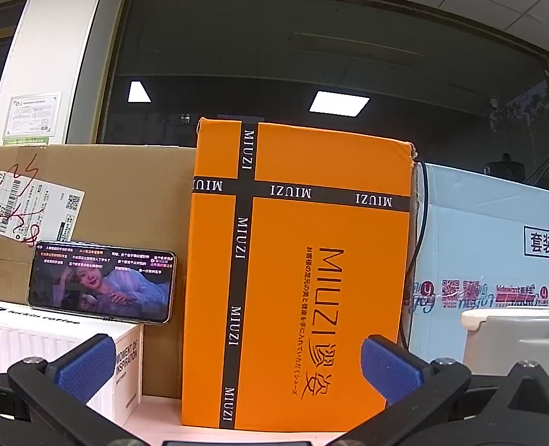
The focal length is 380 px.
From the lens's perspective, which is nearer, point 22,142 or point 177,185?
point 177,185

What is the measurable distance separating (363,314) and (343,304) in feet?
0.08

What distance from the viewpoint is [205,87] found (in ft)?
9.45

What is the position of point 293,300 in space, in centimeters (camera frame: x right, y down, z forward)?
(1.8, 7.1, 34.6)

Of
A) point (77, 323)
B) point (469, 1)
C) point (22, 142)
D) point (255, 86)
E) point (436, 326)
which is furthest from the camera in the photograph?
point (255, 86)

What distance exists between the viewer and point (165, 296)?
0.38 m

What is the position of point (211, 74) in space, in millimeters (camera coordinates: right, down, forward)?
(-481, -1197, 2883)

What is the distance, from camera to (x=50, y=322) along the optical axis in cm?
30.7

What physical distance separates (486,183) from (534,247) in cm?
11.7

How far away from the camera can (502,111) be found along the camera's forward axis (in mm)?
3082

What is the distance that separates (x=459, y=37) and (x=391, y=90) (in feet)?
3.12

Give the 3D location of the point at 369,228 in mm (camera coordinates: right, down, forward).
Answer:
(90, 4, 357)

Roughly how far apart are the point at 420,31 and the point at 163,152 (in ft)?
8.92

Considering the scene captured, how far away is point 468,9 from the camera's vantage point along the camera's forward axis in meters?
2.22

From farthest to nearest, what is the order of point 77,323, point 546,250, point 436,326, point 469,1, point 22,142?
point 469,1 → point 22,142 → point 546,250 → point 436,326 → point 77,323

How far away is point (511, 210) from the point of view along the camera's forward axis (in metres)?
0.42

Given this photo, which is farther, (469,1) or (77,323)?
(469,1)

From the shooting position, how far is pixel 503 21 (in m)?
2.23

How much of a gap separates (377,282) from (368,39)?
107.32 inches

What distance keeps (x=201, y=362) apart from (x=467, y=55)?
3.15 m

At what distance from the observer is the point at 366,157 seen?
358 mm

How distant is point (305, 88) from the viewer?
3036 millimetres

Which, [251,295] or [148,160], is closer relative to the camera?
[251,295]
